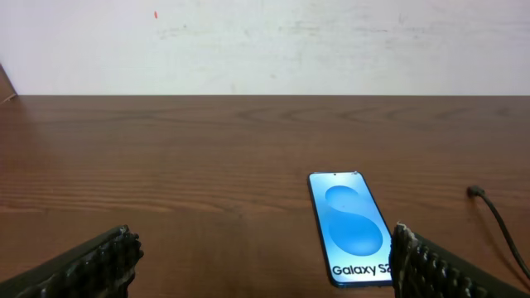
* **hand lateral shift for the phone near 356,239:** right by 0.09 metres
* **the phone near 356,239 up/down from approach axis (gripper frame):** down by 0.13 metres
